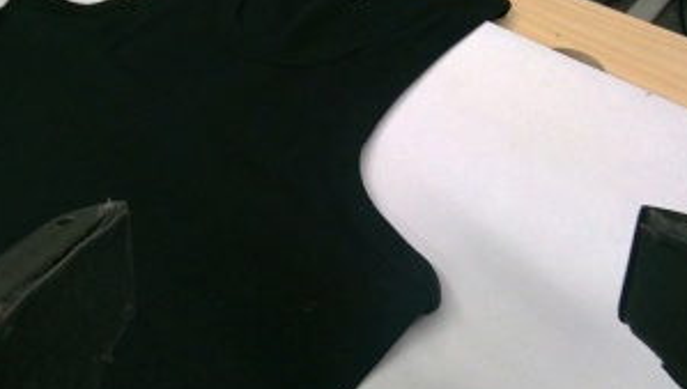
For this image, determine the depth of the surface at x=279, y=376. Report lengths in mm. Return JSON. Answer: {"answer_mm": 208}
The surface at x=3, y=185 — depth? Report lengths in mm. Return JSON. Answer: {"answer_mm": 266}
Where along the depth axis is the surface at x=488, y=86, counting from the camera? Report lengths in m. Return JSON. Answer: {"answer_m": 0.303}
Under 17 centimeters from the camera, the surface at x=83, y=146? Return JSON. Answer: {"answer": false}
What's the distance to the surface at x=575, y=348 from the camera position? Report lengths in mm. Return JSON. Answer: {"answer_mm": 213}
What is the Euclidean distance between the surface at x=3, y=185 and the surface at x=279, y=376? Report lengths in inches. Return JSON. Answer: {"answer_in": 7.4}
